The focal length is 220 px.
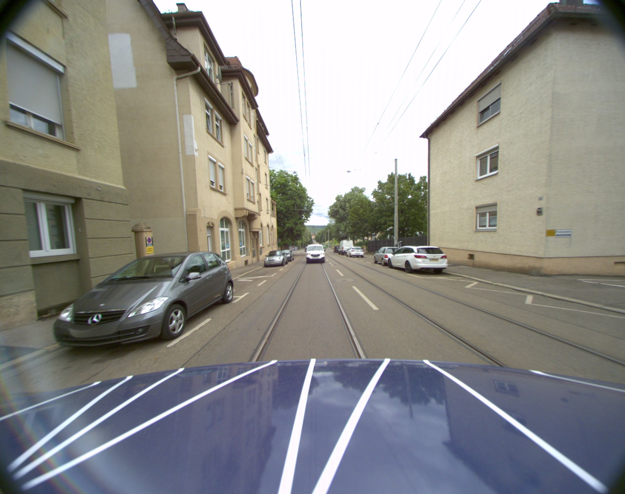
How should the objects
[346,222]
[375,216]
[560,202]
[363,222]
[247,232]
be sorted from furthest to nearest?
1. [346,222]
2. [363,222]
3. [375,216]
4. [247,232]
5. [560,202]

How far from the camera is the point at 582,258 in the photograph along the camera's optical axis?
848 cm

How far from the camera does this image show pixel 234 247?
16.6 metres

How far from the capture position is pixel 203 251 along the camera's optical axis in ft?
39.1

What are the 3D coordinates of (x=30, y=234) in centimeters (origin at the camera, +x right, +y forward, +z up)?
(-670, 518, 34)

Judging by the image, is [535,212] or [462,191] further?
[462,191]

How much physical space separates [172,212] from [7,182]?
7306 mm

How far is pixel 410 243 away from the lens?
20752 mm

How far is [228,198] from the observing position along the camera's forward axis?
15.8 metres

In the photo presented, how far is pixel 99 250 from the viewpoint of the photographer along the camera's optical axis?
613cm

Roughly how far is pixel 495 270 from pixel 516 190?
3.85 m

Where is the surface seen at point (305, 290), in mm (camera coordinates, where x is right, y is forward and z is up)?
(-301, 8526, -1582)

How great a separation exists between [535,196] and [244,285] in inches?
508

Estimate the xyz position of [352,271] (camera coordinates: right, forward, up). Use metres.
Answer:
(2.46, 13.76, -1.37)

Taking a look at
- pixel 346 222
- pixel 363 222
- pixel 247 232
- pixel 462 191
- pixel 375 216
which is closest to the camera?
pixel 462 191

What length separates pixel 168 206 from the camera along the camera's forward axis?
11.5 metres

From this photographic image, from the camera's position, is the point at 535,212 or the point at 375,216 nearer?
the point at 535,212

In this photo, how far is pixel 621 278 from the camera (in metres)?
8.60

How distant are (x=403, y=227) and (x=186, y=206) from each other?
118 feet

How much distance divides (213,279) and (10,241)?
378cm

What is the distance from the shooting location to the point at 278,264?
1869cm

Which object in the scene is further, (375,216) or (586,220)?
(375,216)

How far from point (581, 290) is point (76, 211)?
48.1 ft
